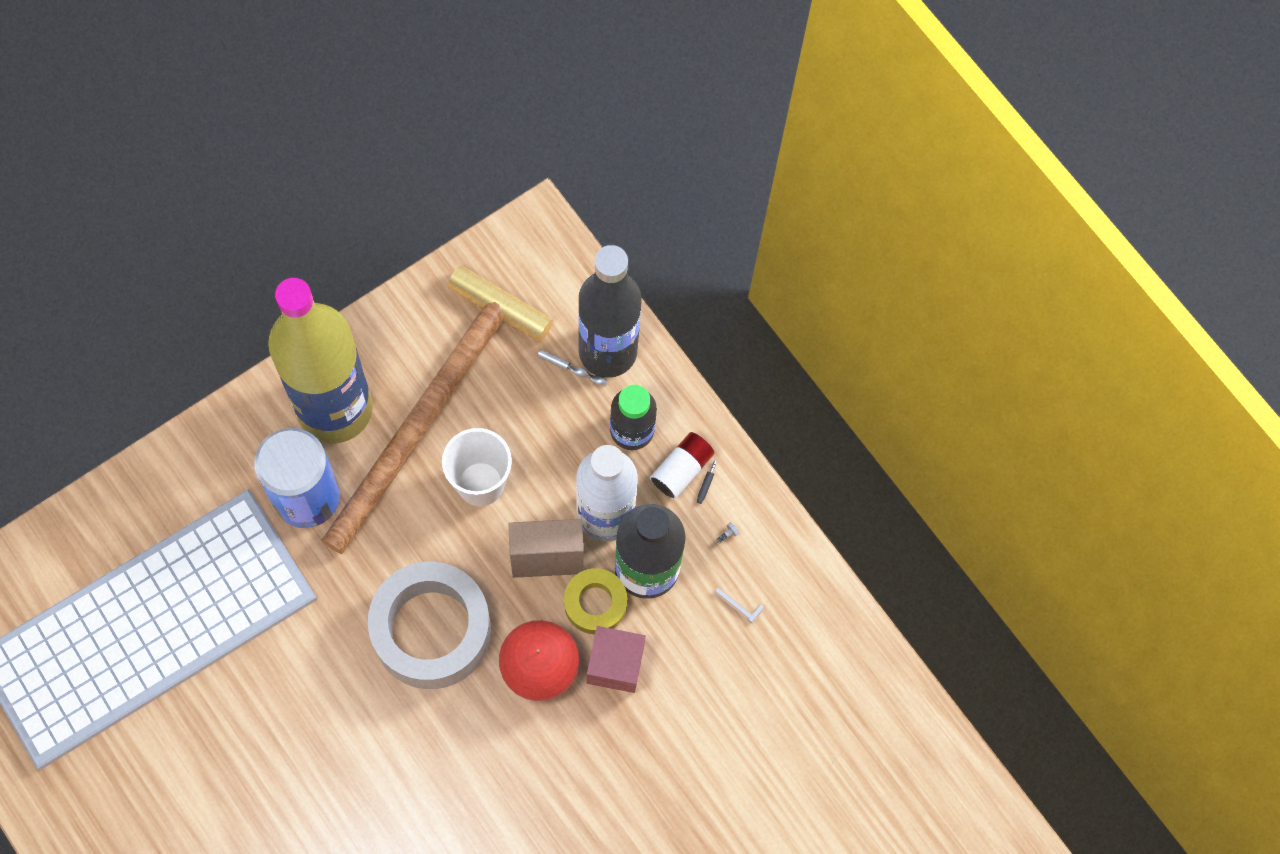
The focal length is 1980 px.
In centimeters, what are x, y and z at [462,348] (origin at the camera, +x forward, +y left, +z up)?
(197.4, 17.7, 7.8)

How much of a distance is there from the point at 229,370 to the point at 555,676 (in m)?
1.232

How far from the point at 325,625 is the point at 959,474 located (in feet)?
3.370

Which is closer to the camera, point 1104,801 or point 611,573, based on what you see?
point 611,573

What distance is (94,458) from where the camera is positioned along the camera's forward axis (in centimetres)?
285.9

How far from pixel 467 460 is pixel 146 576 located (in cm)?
32.7

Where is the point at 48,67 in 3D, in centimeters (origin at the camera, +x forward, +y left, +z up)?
(305.2, 91.3, 55.5)

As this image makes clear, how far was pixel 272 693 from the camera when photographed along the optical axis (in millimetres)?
1886

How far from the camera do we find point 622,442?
77.01 inches

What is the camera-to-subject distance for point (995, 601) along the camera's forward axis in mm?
2801

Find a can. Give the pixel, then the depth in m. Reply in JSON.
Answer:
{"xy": [297, 477], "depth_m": 1.827}

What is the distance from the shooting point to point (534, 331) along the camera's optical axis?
198.6 centimetres

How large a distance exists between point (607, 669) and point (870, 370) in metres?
0.948

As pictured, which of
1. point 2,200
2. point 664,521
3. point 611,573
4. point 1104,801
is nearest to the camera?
point 664,521

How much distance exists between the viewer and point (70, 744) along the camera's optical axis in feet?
6.076

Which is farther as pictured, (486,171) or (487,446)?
(486,171)

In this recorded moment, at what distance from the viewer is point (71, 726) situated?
1.857 meters

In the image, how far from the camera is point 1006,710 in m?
2.782
